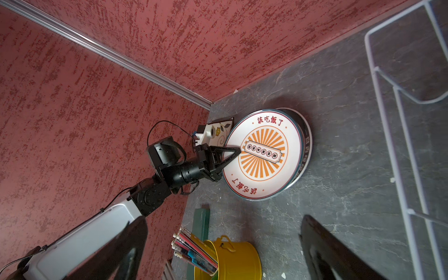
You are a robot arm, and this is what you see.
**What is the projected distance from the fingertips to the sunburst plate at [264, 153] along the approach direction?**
about 26.7 cm

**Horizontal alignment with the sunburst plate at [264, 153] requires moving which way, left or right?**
right

